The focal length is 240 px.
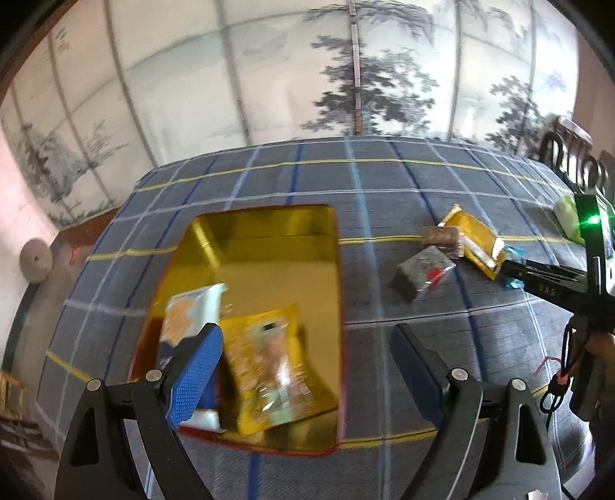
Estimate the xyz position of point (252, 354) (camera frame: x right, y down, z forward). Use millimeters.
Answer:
(-39, 68, 160)

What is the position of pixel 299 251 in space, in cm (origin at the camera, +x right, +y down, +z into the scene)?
(-0.9, -1.1, 27.5)

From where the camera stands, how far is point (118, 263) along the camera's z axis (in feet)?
0.995

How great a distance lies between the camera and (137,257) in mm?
305

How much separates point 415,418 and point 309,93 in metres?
1.006

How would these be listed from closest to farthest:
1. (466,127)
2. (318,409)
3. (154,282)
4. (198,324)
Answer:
(318,409)
(198,324)
(154,282)
(466,127)

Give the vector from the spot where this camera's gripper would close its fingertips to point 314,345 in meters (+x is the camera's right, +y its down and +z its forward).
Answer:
(0.007, 0.040, 0.072)

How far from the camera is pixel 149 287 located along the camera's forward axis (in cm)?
26.4

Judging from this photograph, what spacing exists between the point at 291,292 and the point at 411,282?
0.119m

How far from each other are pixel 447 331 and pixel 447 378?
0.156m

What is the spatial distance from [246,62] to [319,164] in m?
0.692

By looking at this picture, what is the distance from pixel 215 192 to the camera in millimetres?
391

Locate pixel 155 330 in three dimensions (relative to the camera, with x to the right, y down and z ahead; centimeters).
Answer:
(-14.4, 6.5, 18.5)

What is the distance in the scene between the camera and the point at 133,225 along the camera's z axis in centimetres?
36.8

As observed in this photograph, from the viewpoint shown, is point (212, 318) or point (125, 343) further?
point (125, 343)

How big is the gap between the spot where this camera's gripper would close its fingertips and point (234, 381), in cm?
7.4

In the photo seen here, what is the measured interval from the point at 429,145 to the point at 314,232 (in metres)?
0.407

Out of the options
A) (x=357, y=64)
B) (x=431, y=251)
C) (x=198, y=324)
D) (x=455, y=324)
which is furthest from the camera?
(x=357, y=64)

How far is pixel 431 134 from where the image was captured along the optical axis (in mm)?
886

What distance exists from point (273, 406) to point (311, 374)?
0.126ft

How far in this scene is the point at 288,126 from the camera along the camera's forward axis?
887 millimetres

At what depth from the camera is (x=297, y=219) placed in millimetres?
267

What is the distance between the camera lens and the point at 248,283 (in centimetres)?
25.3

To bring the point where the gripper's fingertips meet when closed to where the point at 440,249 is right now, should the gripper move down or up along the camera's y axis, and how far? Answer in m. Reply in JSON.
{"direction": "up", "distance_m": 0.048}

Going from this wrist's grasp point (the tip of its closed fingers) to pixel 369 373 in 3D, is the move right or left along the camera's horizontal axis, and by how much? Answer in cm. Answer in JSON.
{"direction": "right", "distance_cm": 5.4}

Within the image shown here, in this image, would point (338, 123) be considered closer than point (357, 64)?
No

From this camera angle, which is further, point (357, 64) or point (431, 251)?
point (357, 64)
